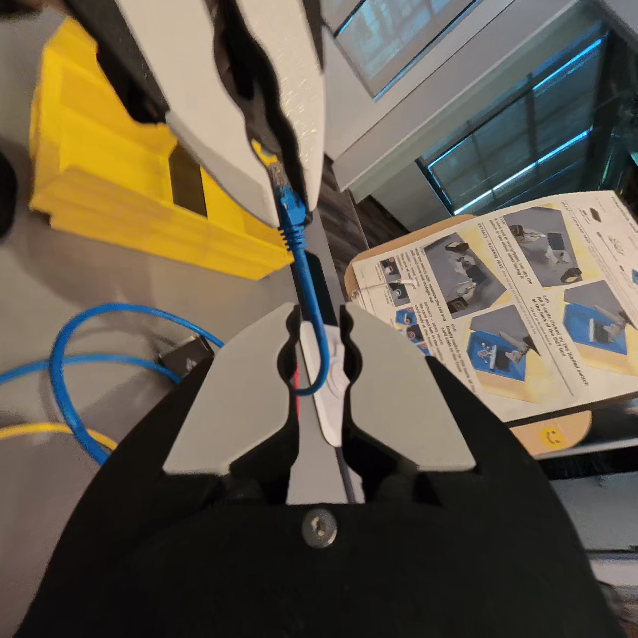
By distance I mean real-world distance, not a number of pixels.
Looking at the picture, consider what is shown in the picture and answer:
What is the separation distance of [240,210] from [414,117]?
3.189 m

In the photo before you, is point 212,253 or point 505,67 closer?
point 212,253

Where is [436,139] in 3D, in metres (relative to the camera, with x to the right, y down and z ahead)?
(1.274, -1.925, 3.179)

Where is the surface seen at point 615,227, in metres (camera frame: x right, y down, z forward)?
(0.431, -0.132, 0.420)

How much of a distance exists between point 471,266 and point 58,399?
48.1 cm

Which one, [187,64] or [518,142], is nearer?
[187,64]

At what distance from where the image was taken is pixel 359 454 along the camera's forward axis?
2.79 inches

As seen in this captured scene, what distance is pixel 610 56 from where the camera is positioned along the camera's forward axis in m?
3.138

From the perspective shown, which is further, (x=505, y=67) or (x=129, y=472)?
(x=505, y=67)

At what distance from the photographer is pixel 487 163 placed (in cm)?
435.9

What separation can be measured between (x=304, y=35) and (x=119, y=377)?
313 millimetres

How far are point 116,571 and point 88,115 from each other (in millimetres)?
519

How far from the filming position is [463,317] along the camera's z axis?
40.7 centimetres

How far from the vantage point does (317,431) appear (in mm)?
470

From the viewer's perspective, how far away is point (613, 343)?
352mm

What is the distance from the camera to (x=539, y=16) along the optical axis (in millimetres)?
2346

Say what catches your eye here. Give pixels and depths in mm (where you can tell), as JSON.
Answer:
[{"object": "small black box", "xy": [184, 354], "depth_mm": 323}, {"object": "yellow bin", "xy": [107, 186], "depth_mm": 266}, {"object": "blue cord", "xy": [309, 295]}, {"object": "plug", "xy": [288, 201], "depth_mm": 135}]

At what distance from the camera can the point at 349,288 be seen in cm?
47.2
